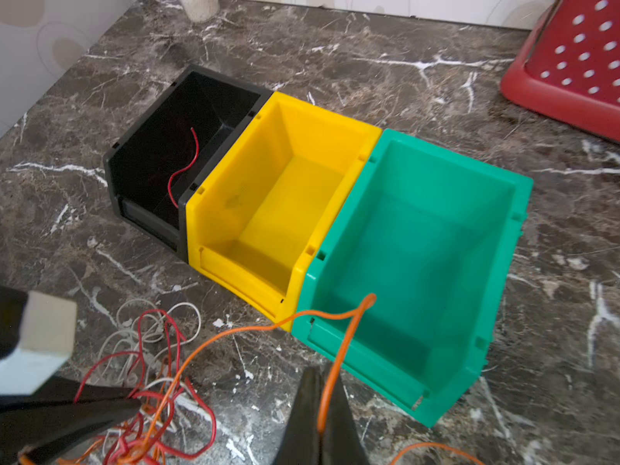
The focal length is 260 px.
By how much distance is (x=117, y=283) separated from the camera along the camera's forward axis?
303 millimetres

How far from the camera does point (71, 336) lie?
0.13 m

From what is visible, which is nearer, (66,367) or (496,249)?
(496,249)

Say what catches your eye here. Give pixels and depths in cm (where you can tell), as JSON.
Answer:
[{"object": "yellow plastic bin", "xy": [320, 114], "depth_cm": 24.7}, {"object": "thin orange wire", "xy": [340, 361]}, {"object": "open green plastic bin", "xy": [461, 159], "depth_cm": 20.3}, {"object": "black plastic bin", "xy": [143, 133], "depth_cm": 28.3}]

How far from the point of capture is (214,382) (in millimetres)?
245

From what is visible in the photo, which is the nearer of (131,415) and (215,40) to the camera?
(131,415)

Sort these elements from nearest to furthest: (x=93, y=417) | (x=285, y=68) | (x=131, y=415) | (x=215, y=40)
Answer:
(x=93, y=417)
(x=131, y=415)
(x=285, y=68)
(x=215, y=40)

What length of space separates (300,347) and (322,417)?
0.18 metres

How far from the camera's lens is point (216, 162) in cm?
24.1

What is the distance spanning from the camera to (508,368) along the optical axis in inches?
8.28

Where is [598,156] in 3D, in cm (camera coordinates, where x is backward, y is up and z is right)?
(-26.6, 7.6, 31.0)

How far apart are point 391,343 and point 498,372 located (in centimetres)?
8.8

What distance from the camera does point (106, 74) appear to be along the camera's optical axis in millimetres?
468

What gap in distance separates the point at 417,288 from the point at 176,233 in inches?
9.35

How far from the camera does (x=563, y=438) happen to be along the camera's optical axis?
18.8 centimetres

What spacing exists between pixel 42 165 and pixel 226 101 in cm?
31.4

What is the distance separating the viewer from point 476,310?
0.17 m

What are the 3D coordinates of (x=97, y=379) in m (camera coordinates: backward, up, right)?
(-0.265, -0.135, -0.208)
